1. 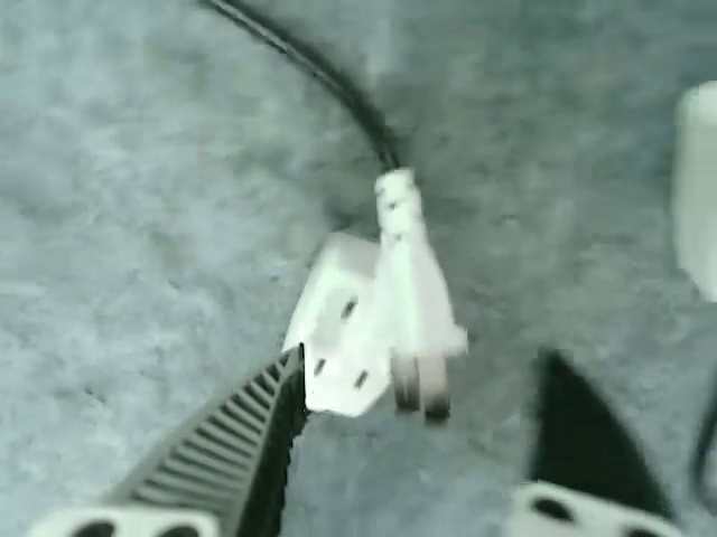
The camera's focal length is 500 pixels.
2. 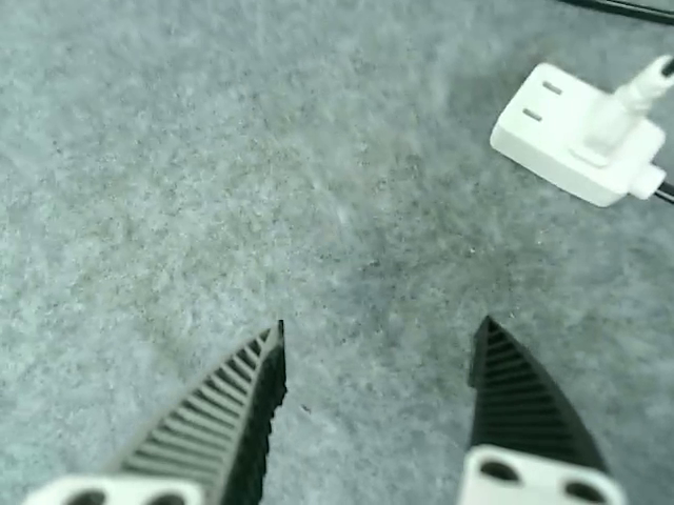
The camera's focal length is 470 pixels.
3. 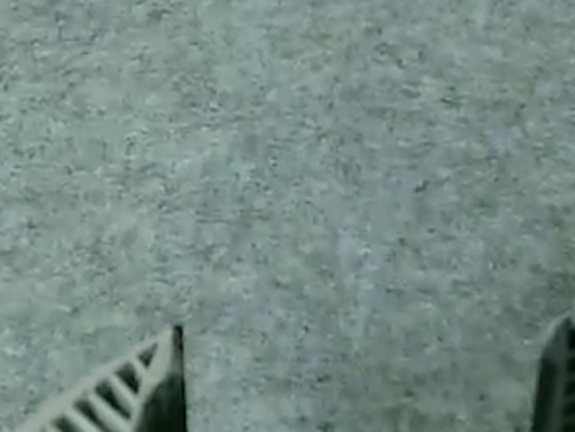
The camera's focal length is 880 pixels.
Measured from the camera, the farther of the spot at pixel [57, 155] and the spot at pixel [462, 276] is the spot at pixel [57, 155].
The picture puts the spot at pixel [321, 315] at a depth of 24.3 cm.
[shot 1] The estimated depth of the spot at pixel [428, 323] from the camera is 10.5 cm.
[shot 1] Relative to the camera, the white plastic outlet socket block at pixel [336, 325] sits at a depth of 12.7 cm.
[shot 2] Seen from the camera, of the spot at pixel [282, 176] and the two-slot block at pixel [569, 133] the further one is the spot at pixel [282, 176].
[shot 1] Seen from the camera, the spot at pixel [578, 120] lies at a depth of 11.2 cm.
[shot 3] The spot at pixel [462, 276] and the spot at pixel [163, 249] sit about 8.7 cm from each other.
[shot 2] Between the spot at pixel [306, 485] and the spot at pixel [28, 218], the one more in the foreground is the spot at pixel [306, 485].
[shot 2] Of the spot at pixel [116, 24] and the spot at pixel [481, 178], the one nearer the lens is the spot at pixel [481, 178].
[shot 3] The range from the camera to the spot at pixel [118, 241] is 26.2 cm.
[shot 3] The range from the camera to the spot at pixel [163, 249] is 25.9 cm.
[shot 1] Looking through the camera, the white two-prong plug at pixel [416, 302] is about 10.5 cm away.
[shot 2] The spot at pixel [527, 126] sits 16.5 cm from the camera.
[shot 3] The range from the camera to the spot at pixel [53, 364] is 24.1 cm.
